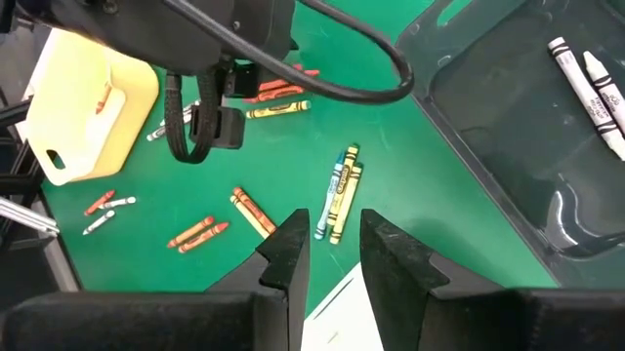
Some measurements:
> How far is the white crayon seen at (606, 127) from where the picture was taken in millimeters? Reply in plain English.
In this image, the depth of the white crayon seen at (606, 127) is roughly 205 mm.
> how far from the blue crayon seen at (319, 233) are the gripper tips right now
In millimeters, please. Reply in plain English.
The separation between the fingertips and the blue crayon seen at (319, 233) measures 207 mm.
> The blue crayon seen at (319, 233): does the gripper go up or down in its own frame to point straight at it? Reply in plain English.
For pointing at the blue crayon seen at (319, 233), the required vertical shift in the end effector's frame is down.
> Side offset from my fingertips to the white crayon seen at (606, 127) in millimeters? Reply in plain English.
Laterally, the white crayon seen at (606, 127) lies away from the gripper tips by 183 mm to the right.
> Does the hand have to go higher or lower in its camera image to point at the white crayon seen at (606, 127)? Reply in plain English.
Judging by the wrist camera, the tool tip reaches alignment with the white crayon seen at (606, 127) by moving up.
